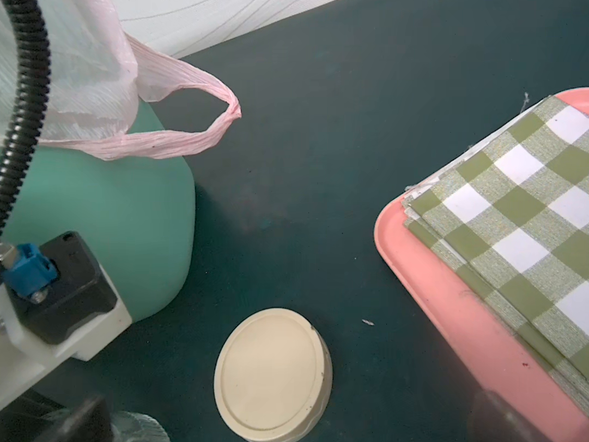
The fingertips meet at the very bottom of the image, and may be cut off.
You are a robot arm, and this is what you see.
(1) Would you say the lid is less than 70 millimetres from the gripper's fingertips? Write 1 for yes and 0 for no.
Solution: 0
